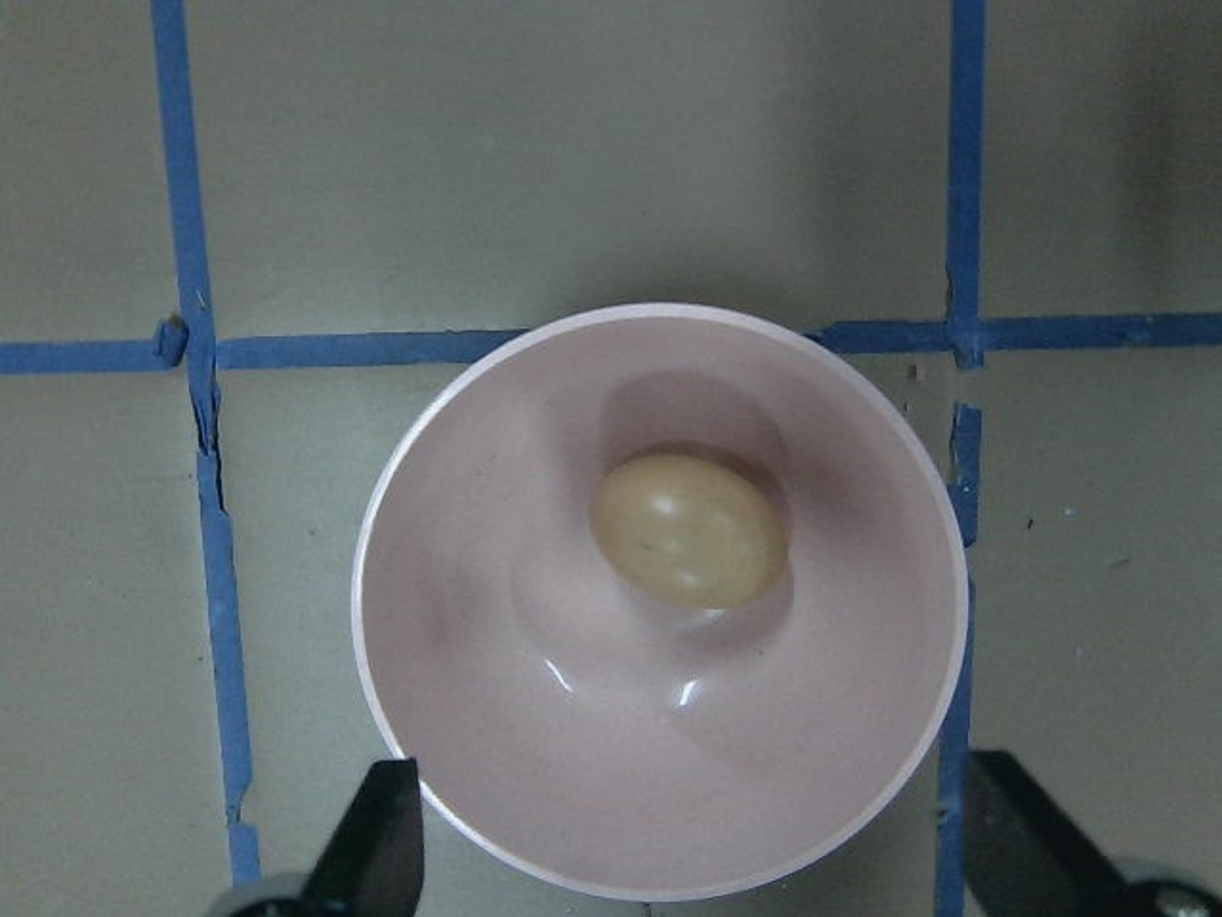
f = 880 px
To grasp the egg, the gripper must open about 2.2 inches.
